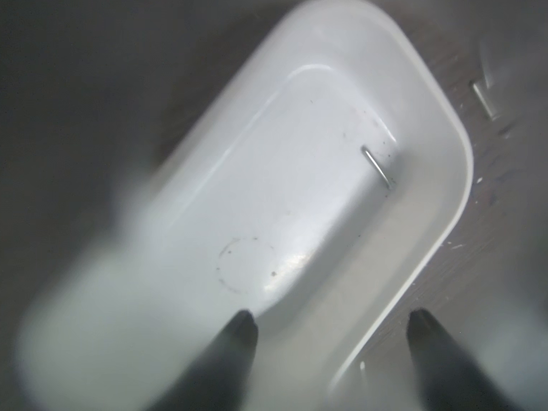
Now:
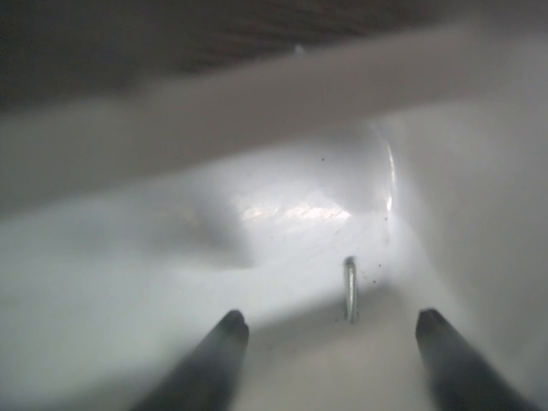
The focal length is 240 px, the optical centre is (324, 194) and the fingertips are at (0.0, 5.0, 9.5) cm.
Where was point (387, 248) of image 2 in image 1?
[379, 128]
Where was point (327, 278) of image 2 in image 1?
[359, 167]
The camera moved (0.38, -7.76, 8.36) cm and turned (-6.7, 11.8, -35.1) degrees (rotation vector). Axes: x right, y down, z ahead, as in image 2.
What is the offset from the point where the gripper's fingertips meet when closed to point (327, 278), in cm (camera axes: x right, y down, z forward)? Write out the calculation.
In image 1: (359, 167)
Lens distortion: small
Corrected for the turn = (359, 167) rotated by (6.7, -11.8, 35.1) degrees = (330, 151)
Shift in y = 151 − 278 = -127 px
Pixels from centre = 151 − 194 = -43 px
Depth = (focal length × move down − pixels from centre × move ahead) / shift = (240 × (-7.76) − (-43) × 8.36) / (-127) = (-1862.4 − (-359.48)) / (-127) = -1502.92 / (-127) = 11.8 cm
Right of the camera ≈ 0.2 cm
Down from the camera ≈ 3.9 cm
From the fingertips = (right, down, depth) − fingertips = (0.2, 3.9, 11.8) − (0.0, 5.0, 9.5) = (0.2, -1.1, 2.3) cm
Between the fingers? no
